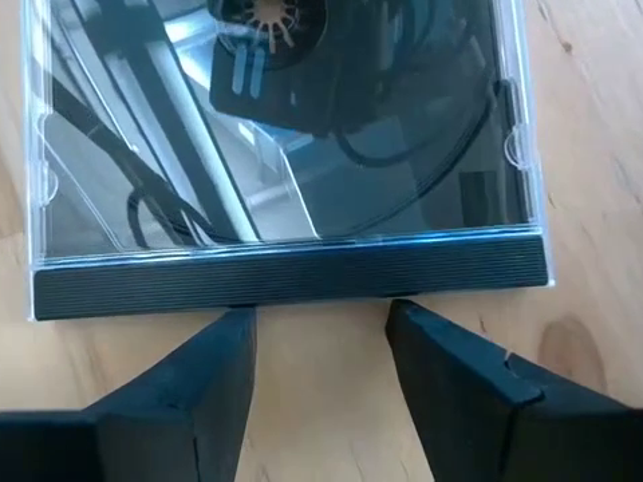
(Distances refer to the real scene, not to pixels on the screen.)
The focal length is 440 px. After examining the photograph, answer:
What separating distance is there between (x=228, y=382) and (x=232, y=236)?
3.6 centimetres

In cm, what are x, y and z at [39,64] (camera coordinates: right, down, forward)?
(-6.9, -4.3, 10.0)

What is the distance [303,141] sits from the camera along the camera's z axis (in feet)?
0.340

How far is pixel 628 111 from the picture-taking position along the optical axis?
11.4 centimetres

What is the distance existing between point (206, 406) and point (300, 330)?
1.95 inches

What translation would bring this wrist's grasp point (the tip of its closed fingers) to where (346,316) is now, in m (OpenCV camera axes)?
(0.004, 0.000, 0.000)

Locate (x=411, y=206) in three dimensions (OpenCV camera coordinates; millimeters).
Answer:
(21, -8, 103)

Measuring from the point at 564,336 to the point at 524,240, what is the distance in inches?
1.15

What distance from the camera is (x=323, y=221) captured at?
0.334ft

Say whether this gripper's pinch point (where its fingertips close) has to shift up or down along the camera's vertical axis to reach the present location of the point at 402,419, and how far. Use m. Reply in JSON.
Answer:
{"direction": "down", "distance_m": 0.028}

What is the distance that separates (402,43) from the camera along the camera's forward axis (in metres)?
0.107

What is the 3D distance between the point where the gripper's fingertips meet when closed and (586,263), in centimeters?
6.5

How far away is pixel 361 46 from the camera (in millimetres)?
106

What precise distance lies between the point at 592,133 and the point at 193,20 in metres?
0.103

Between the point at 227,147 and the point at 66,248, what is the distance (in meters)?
0.044

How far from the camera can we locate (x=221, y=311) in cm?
10.2

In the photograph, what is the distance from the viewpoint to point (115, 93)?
0.333ft

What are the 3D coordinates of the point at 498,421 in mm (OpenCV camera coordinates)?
(25, 26, 63)

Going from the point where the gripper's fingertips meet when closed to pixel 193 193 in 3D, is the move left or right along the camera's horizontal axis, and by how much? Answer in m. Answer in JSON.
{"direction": "left", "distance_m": 0.032}

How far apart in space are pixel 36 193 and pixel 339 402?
0.299ft

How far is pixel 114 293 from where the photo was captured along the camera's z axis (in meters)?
0.095

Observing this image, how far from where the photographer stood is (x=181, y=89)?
103 millimetres
